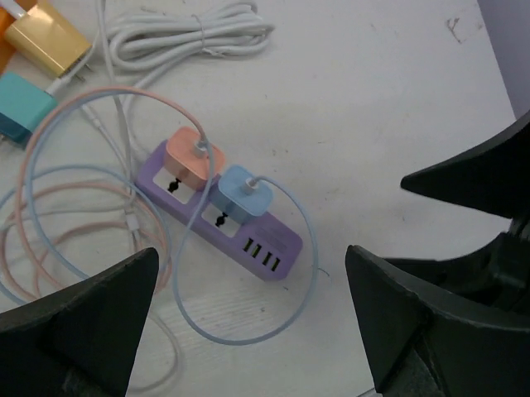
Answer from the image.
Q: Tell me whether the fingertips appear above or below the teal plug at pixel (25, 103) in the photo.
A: below
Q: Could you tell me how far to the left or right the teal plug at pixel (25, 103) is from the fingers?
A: left: 176 mm
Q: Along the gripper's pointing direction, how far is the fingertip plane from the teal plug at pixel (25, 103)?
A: approximately 137 mm
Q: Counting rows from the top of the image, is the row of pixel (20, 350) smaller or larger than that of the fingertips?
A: larger
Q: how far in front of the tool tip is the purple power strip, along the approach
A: approximately 82 mm
